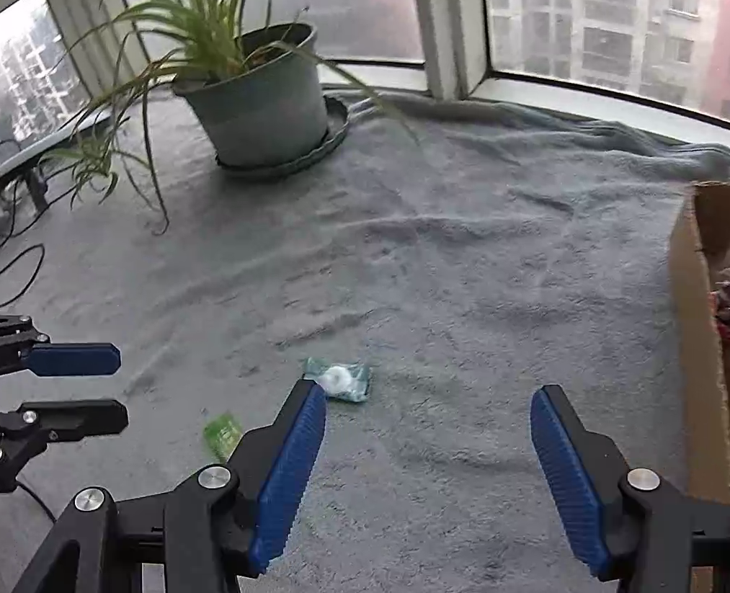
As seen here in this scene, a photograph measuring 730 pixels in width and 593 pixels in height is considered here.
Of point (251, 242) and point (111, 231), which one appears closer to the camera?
point (251, 242)

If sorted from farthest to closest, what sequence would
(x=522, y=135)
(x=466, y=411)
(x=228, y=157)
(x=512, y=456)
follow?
1. (x=228, y=157)
2. (x=522, y=135)
3. (x=466, y=411)
4. (x=512, y=456)

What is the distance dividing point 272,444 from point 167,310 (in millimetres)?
294

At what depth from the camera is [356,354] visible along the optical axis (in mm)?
279

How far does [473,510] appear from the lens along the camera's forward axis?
0.20 meters

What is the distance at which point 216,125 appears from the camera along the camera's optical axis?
0.38 m

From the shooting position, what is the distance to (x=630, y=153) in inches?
12.94

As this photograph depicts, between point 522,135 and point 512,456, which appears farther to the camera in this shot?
point 522,135

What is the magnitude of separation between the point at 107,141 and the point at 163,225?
152mm

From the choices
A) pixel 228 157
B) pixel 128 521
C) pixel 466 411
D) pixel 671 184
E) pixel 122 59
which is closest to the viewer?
pixel 128 521

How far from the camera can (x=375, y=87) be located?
47.7 centimetres

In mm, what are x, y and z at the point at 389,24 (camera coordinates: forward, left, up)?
(440, -19, 310)

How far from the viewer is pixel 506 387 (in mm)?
241

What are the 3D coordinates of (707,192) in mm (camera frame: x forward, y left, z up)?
(217, -217, 66)

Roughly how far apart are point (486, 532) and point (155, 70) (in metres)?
0.42

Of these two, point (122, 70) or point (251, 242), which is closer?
point (251, 242)

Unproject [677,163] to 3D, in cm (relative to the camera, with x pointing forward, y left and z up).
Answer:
(30.3, -26.8, 11.6)

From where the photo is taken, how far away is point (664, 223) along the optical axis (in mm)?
281

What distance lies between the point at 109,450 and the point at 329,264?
0.22m

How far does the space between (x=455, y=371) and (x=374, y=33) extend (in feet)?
1.35

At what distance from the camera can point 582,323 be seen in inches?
9.89

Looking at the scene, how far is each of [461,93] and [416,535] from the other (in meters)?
0.41

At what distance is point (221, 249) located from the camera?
375 mm
